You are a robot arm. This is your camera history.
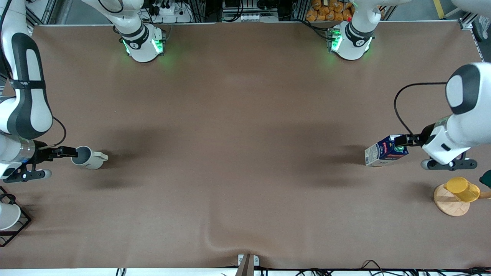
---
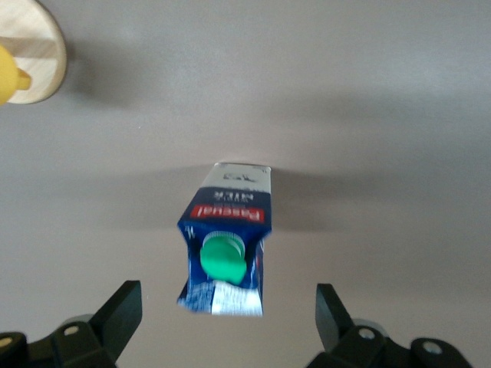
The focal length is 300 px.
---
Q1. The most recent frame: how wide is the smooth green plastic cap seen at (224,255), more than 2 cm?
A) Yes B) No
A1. A)

